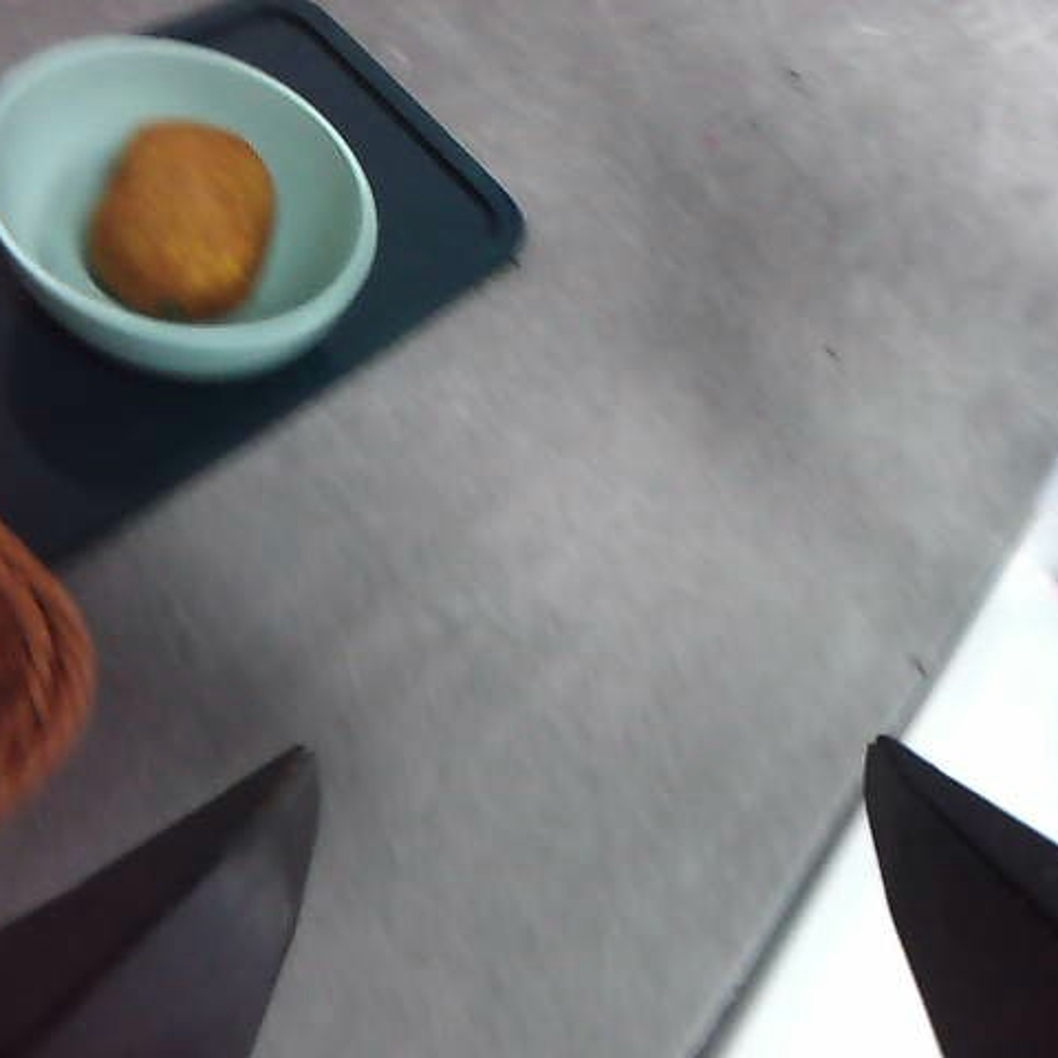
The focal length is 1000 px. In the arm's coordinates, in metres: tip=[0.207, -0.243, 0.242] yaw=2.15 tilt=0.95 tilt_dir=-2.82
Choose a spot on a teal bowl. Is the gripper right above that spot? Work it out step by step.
Teal bowl: pixel (54, 126)
Where the gripper would land: (358, 991)
Gap right in the picture ≈ -0.141 m
Gap up in the picture ≈ 0.254 m
Picture right, in the arm's axes = (cos(yaw), sin(yaw)) = (cos(2.15), sin(2.15)) = (-0.547, 0.837)
Picture up, in the arm's axes = (-sin(yaw), cos(yaw)) = (-0.837, -0.547)
Move = gap right × picture right + gap up × picture up = -0.141 × (-0.547, 0.837) + 0.254 × (-0.837, -0.547) = (-0.135, -0.257) m
New position = tip + move = (0.207, -0.243) + (-0.135, -0.257) = (0.072, -0.500) m
Distance to move = √((-0.135)² + (-0.257)²) = 0.290 m
Lined up (within 0.02 m)? 0.290 ≥ 0.02, so no
